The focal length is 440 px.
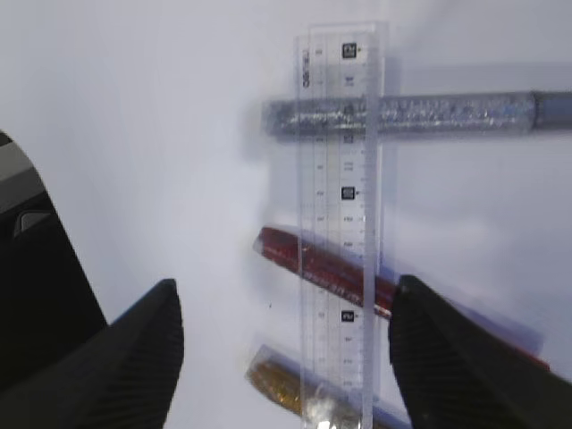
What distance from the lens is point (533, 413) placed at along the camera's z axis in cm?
6.2

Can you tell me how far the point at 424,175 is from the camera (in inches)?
6.91

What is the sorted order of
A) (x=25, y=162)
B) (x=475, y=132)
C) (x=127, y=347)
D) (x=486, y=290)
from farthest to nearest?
(x=25, y=162) > (x=486, y=290) > (x=475, y=132) > (x=127, y=347)

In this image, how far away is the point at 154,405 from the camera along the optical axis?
97 mm

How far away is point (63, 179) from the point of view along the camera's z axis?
0.657 ft

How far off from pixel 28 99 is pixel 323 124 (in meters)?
0.13

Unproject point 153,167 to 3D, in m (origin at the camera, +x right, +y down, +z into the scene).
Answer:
(-0.059, -0.013, 0.192)

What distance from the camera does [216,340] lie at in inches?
8.13

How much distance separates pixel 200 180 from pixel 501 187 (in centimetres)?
12.3

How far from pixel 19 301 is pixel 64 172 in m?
0.29

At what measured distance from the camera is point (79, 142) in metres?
0.20

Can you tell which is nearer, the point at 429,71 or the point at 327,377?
the point at 429,71

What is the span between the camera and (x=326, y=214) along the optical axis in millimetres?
181

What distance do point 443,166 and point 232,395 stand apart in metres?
0.14

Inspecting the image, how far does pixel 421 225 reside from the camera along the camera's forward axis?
18.0 cm

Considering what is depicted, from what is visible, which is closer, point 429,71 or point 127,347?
point 127,347

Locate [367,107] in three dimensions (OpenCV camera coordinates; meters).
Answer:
(0.030, -0.033, 0.161)
